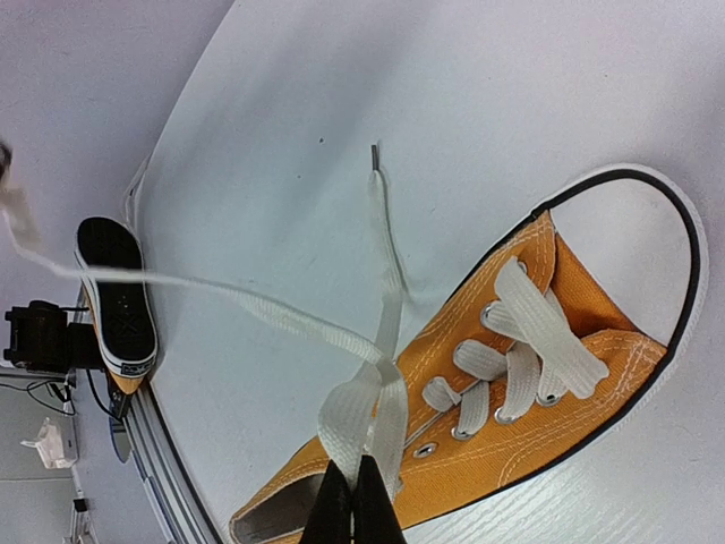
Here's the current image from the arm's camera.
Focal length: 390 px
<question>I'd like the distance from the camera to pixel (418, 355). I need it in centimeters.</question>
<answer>Depth: 15.2 centimeters.</answer>
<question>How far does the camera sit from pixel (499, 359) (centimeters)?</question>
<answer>Its depth is about 12.2 centimeters.</answer>
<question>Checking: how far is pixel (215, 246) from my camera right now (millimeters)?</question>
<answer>340 millimeters from the camera.</answer>
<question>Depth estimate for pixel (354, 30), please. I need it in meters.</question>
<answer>That's 0.267 meters.</answer>
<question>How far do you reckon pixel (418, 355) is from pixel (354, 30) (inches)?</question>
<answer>Approximately 10.0 inches.</answer>
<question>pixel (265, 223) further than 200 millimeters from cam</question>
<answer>yes</answer>
